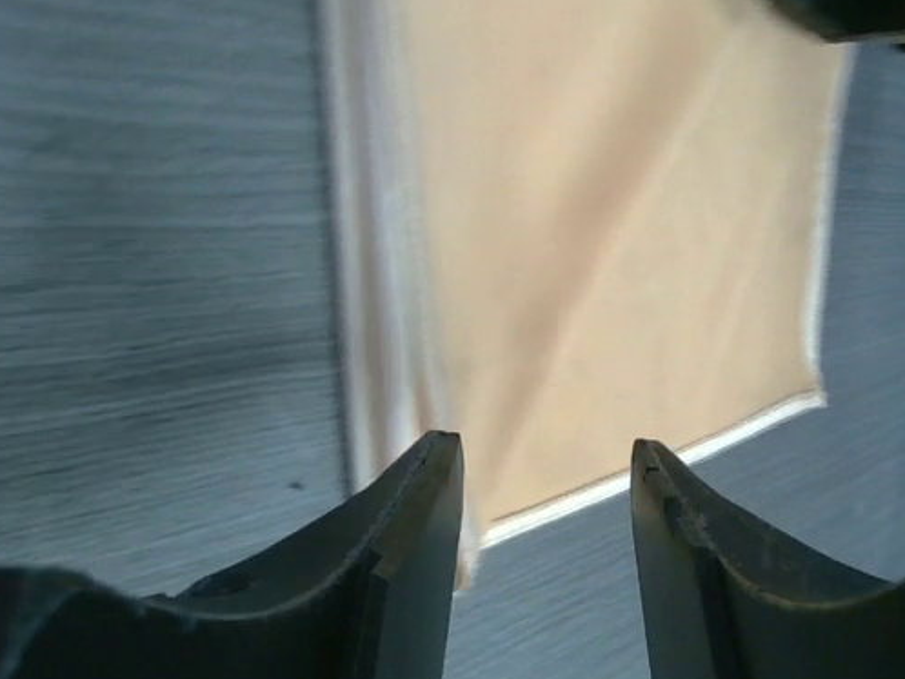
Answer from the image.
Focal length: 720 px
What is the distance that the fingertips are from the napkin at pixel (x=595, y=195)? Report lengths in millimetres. 104 mm
